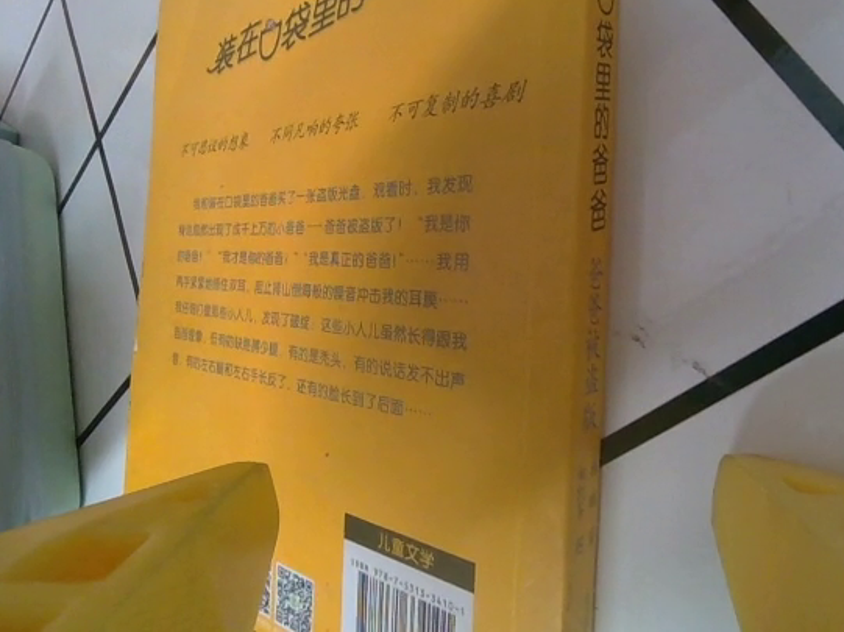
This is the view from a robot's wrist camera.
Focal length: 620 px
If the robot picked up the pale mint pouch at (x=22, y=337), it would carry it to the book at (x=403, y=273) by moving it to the right in the frame.
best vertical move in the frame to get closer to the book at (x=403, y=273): up
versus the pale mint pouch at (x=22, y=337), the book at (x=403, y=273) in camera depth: closer
